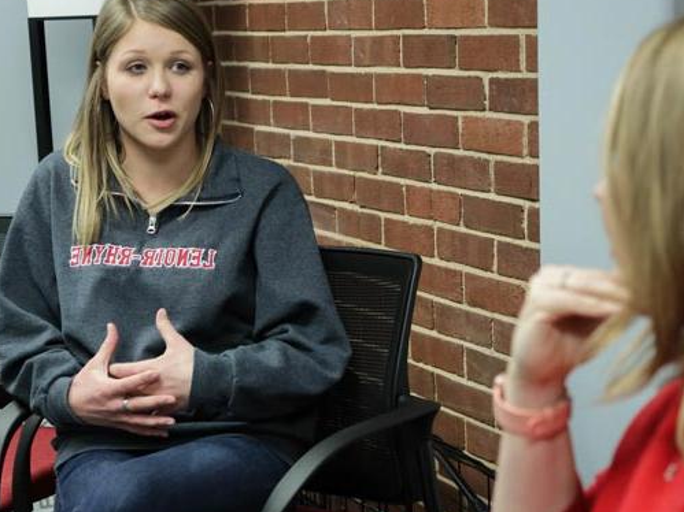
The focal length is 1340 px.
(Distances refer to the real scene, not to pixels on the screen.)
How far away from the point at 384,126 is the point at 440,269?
36 cm

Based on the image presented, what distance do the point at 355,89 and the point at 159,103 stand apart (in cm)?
84

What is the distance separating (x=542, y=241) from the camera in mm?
2225

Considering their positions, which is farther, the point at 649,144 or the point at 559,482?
the point at 559,482

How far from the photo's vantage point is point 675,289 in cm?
105

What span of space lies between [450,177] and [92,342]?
0.82m

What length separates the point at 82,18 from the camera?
345 cm

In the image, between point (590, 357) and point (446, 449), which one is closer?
point (590, 357)

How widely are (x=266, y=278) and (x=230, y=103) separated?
154 cm

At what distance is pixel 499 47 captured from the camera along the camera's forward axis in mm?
2447

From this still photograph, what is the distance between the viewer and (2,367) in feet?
7.66

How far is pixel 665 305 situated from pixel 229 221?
125cm

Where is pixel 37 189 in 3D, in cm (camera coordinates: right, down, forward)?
(-54, -12, 235)

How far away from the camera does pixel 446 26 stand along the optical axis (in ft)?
8.58

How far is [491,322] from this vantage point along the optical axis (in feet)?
8.46

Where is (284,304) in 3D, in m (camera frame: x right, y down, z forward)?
(-0.09, 0.08, 2.18)

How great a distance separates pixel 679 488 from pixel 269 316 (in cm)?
120

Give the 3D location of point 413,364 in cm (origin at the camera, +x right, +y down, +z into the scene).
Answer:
(15, 24, 290)

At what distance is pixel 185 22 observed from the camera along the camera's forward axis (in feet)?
7.47

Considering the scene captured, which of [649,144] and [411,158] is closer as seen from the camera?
[649,144]

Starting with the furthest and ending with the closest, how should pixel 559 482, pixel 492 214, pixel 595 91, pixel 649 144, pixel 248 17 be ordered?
pixel 248 17 > pixel 492 214 > pixel 595 91 > pixel 559 482 > pixel 649 144

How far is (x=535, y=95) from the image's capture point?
2356 mm

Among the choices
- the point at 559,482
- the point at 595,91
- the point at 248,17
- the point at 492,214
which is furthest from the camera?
the point at 248,17
